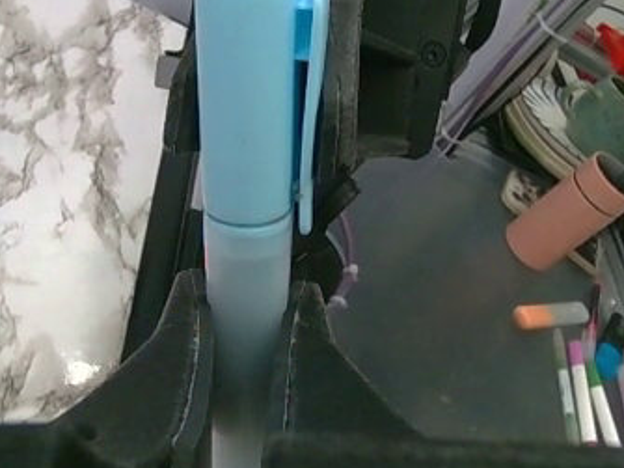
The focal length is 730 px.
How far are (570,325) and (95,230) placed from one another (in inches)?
20.05

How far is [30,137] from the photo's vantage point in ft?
1.777

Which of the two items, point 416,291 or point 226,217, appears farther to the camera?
point 416,291

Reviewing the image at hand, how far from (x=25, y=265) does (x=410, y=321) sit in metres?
0.336

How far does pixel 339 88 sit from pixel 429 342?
553 millimetres

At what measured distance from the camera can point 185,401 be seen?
0.085 m

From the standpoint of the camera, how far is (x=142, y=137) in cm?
60.7

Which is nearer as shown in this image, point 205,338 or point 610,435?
point 205,338

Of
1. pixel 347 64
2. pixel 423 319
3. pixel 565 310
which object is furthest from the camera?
pixel 565 310

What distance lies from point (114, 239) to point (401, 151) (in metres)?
0.387

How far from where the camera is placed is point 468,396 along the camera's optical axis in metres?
0.641

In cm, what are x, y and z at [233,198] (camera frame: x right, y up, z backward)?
(-1.2, 0.5, -11.1)

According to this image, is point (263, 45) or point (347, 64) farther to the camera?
point (347, 64)

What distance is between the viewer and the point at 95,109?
0.597 meters

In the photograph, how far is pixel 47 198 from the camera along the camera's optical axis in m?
0.516

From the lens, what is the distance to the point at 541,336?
29.57 inches

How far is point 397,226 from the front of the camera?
0.730m

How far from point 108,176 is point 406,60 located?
428mm

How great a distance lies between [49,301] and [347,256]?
275 mm

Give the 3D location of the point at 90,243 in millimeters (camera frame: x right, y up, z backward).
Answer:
(-158, -6, -515)

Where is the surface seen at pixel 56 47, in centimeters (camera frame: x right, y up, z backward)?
(-22.0, 16.0, -61.4)

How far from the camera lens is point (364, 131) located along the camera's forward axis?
176 millimetres

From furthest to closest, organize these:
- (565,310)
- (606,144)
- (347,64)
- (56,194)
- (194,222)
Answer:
(606,144), (565,310), (194,222), (56,194), (347,64)
